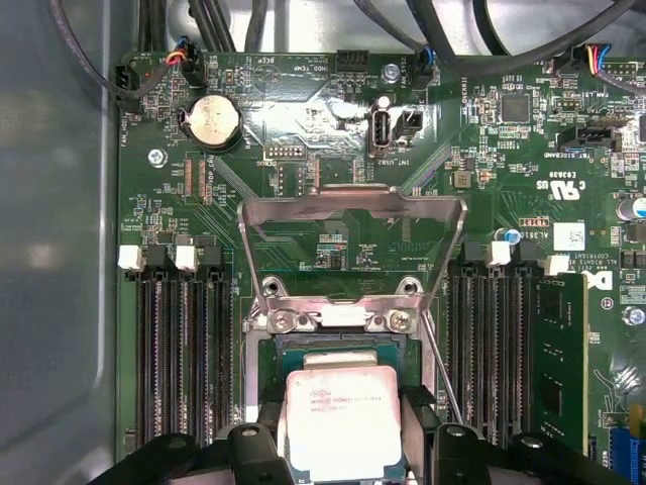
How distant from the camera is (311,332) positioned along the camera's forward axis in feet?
0.517

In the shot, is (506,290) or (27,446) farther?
(506,290)

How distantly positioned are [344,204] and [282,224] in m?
0.027

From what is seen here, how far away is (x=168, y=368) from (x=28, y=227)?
74 millimetres

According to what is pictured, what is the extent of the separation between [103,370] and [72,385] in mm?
19

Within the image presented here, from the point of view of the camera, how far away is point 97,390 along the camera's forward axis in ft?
0.496

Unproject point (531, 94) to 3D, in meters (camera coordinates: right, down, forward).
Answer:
(0.087, -0.064, 0.165)

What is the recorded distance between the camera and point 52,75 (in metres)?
0.125

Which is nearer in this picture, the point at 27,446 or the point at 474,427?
the point at 27,446

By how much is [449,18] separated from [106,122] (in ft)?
0.507

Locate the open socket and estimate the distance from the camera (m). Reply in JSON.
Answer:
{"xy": [332, 348], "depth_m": 0.157}

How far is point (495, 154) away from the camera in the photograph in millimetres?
165

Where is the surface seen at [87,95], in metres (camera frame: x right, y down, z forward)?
(-0.086, -0.055, 0.144)

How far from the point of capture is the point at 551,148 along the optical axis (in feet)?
0.541

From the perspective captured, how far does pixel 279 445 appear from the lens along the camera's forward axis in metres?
0.106

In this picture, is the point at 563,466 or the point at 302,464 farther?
the point at 302,464

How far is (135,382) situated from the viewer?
0.159m

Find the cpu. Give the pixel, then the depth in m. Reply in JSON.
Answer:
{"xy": [343, 409], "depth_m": 0.149}

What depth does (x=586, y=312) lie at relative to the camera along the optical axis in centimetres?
13.1
